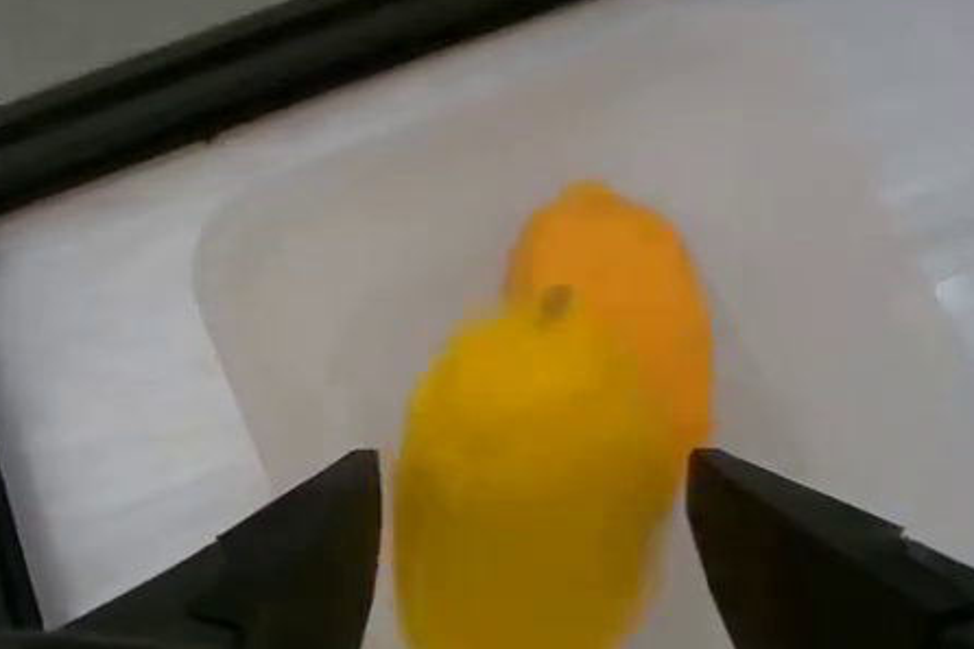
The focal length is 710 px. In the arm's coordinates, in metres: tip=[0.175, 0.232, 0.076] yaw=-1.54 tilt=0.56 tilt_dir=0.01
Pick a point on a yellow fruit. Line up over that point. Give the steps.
Yellow fruit: at (527, 505)
Where the gripper would land: (530, 495)
Error right in the image ≈ 0.000 m
Error up in the image ≈ -0.002 m
Image right, in the arm's axes = (cos(yaw), sin(yaw)) = (cos(-1.54), sin(-1.54)) = (0.031, -1.000)
Image up, in the arm's axes = (-sin(yaw), cos(yaw)) = (1.000, 0.031)
Move = error right × image right + error up × image up = 0.000 × (0.031, -1.000) + (-0.002) × (1.000, 0.031) = (-0.002, 0.000) m
Goal = tip + move = (0.175, 0.232) + (-0.002, 0.000) = (0.173, 0.232) m
Length of the move = √((-0.002)² + 0.000²) = 0.002 m
Lined up before moving (within 0.02 m)? 0.002 < 0.02, so yes
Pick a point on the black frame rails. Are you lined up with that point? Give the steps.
Black frame rails: at (202, 90)
Where the gripper would land: (530, 495)
Error right in the image ≈ -0.084 m
Error up in the image ≈ 0.116 m
Image right, in the arm's axes = (cos(yaw), sin(yaw)) = (cos(-1.54), sin(-1.54)) = (0.031, -1.000)
Image up, in the arm's axes = (-sin(yaw), cos(yaw)) = (1.000, 0.031)
Move = error right × image right + error up × image up = -0.084 × (0.031, -1.000) + 0.116 × (1.000, 0.031) = (0.113, 0.088) m
Goal = tip + move = (0.175, 0.232) + (0.113, 0.088) = (0.288, 0.320) m
Length of the move = √(0.113² + 0.088²) = 0.143 m
Lined up (within 0.02 m)? 0.143 ≥ 0.02, so no
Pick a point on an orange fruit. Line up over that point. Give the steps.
Orange fruit: at (625, 298)
Where the gripper would land: (530, 495)
Error right in the image ≈ 0.024 m
Error up in the image ≈ 0.042 m
Image right, in the arm's axes = (cos(yaw), sin(yaw)) = (cos(-1.54), sin(-1.54)) = (0.031, -1.000)
Image up, in the arm's axes = (-sin(yaw), cos(yaw)) = (1.000, 0.031)
Move = error right × image right + error up × image up = 0.024 × (0.031, -1.000) + 0.042 × (1.000, 0.031) = (0.043, -0.023) m
Goal = tip + move = (0.175, 0.232) + (0.043, -0.023) = (0.218, 0.209) m
Length of the move = √(0.043² + (-0.023)²) = 0.049 m
Lined up before moving (within 0.02 m)? 0.049 ≥ 0.02, so no
